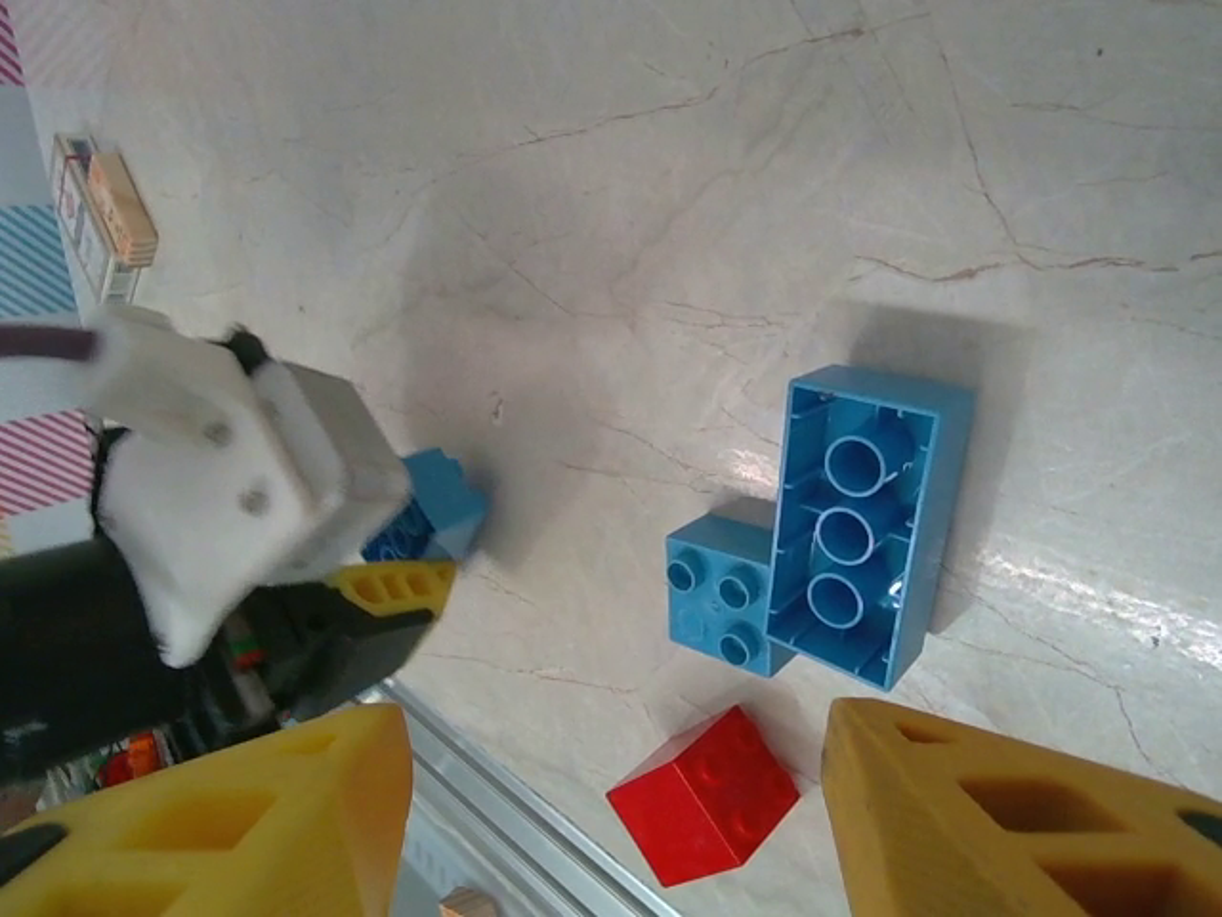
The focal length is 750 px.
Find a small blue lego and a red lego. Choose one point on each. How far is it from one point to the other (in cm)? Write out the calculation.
Small blue lego: pixel (722, 589), depth ≈ 18.5 cm
Red lego: pixel (703, 793), depth ≈ 20.0 cm
Difference across the image ≈ 5.8 cm
Depth difference = 20.0 − 18.5 = 1.5 cm
Distance = √(difference across the image² + depth difference²) = √(5.8² + 1.5²) = 6.0 cm
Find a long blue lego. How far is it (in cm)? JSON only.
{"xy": [860, 526], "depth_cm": 16.0}
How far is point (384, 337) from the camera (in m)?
0.300
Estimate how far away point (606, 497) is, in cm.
23.8
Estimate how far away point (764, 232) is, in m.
0.177
